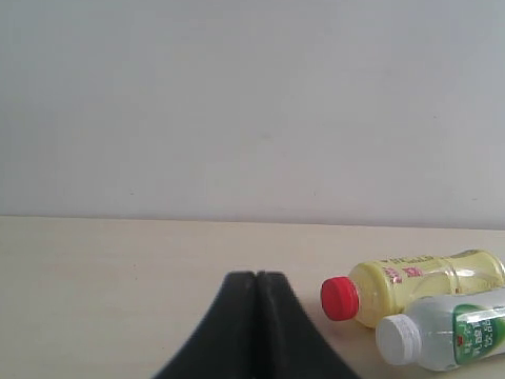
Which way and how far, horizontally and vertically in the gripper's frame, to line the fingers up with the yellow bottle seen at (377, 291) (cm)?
To center the yellow bottle seen at (377, 291) on the tool axis, the gripper moves 11 cm to the right and 20 cm down.
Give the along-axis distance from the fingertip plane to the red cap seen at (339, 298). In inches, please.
12 in from the fingertips.
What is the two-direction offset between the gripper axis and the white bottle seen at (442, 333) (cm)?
The in-plane displacement from the gripper axis to the white bottle seen at (442, 333) amounts to 16 cm to the right and 21 cm down.
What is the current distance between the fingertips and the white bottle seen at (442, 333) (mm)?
The fingertips are 367 mm from the white bottle seen at (442, 333).
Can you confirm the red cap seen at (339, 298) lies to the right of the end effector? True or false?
True
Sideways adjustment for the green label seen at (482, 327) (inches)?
Just about 8 in to the right.
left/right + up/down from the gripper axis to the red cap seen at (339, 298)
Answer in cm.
To line the gripper up with the red cap seen at (339, 298) in its own frame, it should move 8 cm to the right and 21 cm down.
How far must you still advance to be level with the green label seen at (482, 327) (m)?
Around 0.27 m to go.
